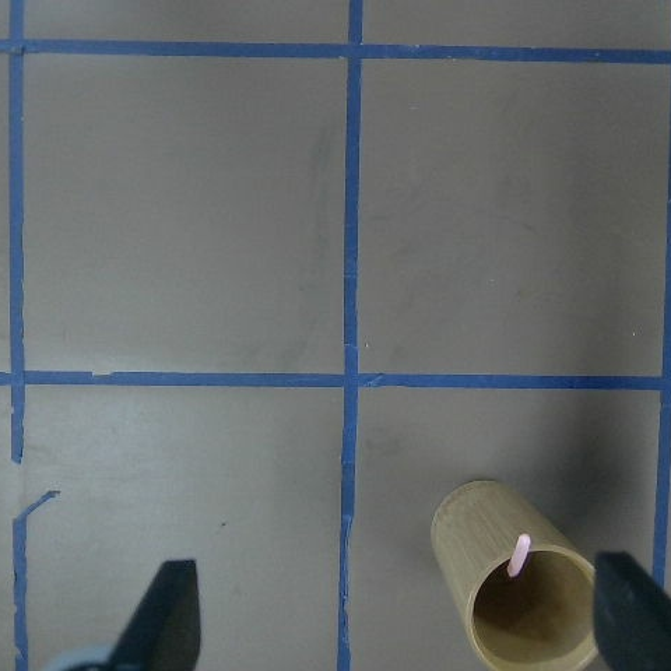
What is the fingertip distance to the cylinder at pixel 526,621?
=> About 318 mm
